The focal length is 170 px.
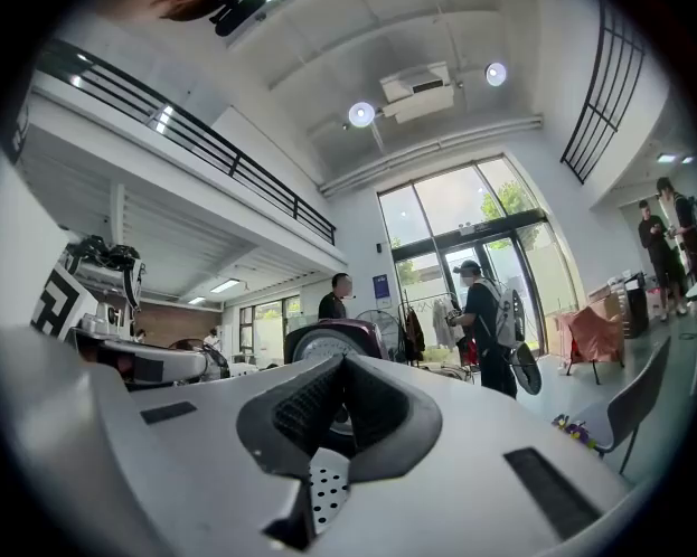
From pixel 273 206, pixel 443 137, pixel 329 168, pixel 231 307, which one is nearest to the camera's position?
pixel 273 206

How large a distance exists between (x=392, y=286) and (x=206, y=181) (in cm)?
319.8

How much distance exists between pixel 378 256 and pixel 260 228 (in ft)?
7.70

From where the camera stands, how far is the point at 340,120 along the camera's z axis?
3.17 m

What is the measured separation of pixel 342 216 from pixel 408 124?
9.846ft

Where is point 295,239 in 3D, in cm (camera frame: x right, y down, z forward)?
(-78.2, -57.3, 241.2)

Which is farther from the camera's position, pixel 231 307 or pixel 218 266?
pixel 231 307

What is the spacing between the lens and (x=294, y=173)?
3295 mm

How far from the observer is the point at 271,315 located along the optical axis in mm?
4859

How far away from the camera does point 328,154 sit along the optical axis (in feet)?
13.32

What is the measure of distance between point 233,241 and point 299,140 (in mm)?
3176

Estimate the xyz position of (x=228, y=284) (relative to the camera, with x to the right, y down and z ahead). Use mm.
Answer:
(-2455, 138, 3046)

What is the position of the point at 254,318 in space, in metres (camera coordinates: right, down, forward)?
(-3.157, 1.352, 5.198)

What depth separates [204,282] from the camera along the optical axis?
3.13 m

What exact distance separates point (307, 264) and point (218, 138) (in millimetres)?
2375

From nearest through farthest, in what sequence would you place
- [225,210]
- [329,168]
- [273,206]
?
[225,210], [273,206], [329,168]

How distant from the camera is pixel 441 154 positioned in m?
3.20

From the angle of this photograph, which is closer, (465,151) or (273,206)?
(273,206)

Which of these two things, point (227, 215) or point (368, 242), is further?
point (368, 242)

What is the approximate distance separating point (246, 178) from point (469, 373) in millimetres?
4536

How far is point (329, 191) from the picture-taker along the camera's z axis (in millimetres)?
4153

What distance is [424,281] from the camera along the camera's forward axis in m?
3.17

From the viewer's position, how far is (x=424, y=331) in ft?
9.53
